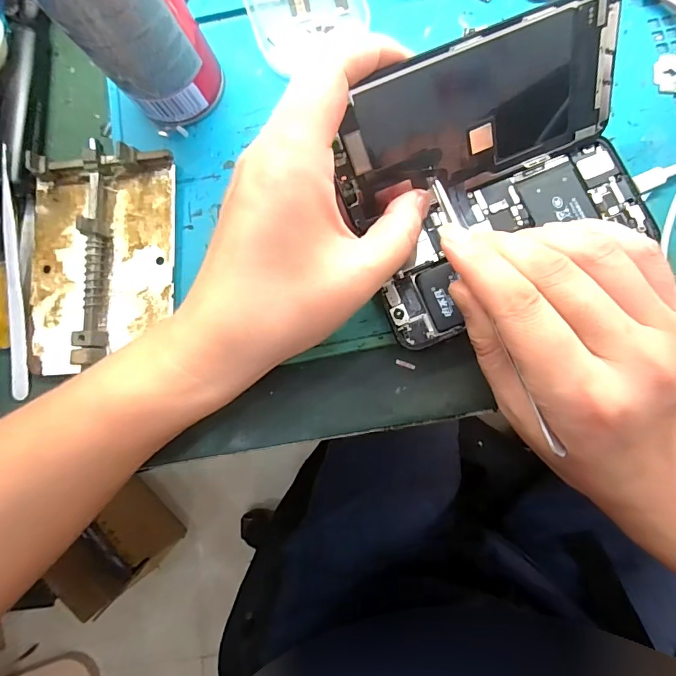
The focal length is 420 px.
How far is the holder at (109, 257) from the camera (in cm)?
22.0
